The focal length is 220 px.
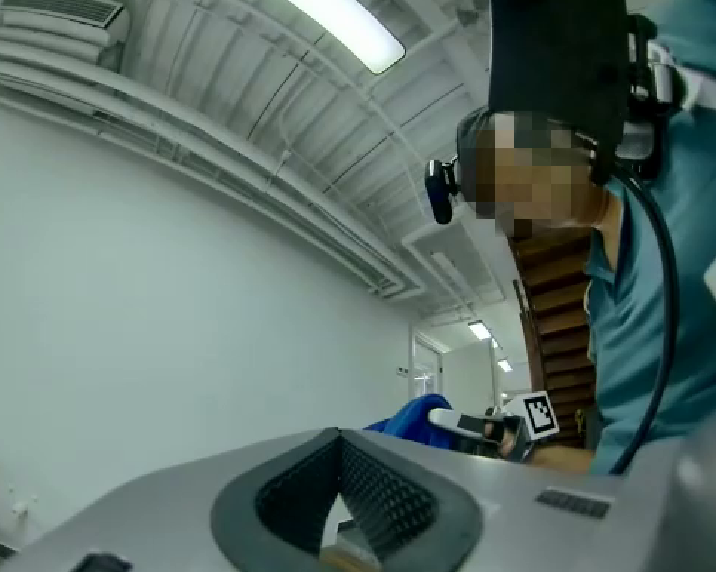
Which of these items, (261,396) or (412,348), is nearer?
(261,396)

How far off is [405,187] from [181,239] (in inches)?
62.76

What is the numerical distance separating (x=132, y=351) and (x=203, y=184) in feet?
3.917

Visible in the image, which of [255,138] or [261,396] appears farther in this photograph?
[255,138]

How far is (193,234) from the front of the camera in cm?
118.4

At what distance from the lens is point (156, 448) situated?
2.126 ft

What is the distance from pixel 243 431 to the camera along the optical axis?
3.260 feet

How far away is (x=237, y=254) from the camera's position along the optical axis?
137.7 cm

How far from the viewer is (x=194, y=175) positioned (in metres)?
1.178

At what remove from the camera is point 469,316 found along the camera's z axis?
9.254 feet

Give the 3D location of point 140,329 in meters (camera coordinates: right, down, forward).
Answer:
(-1.080, 0.182, 0.810)

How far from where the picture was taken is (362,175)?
1.644m

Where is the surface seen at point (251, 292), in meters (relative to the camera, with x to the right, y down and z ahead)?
(-0.688, 0.031, 1.357)

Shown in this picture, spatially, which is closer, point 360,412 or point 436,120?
point 436,120

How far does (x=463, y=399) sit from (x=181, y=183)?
3576mm

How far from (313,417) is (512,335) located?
3.257 metres

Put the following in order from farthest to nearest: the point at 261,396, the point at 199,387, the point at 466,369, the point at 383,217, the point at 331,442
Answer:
the point at 466,369 → the point at 383,217 → the point at 261,396 → the point at 199,387 → the point at 331,442

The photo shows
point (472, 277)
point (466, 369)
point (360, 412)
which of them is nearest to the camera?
point (360, 412)

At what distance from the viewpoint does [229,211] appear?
1.427m

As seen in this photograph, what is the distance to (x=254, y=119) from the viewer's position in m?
1.266

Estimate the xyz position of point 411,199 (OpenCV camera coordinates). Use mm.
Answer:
(431, -703, 1783)

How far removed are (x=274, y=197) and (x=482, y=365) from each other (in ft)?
9.455

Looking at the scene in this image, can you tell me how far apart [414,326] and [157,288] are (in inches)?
103.49
